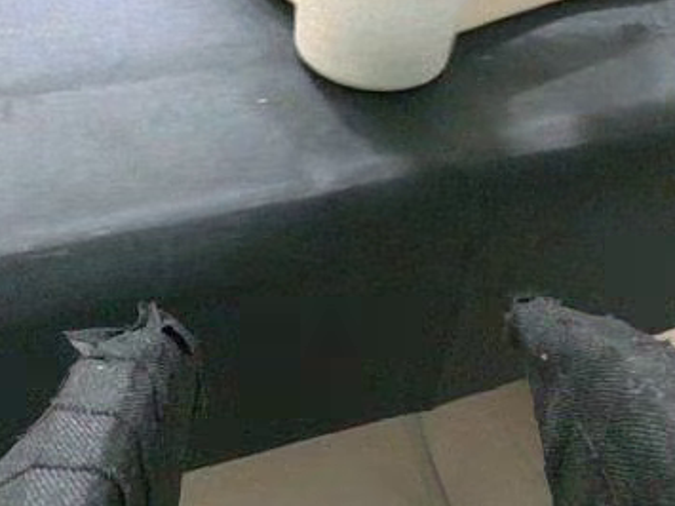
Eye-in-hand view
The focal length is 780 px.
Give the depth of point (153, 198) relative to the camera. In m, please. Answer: 0.19
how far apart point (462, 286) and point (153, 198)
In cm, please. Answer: 9
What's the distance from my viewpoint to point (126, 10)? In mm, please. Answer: 252
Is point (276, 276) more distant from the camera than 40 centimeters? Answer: Nope
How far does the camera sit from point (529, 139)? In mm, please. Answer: 217
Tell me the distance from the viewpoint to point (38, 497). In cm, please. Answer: 6
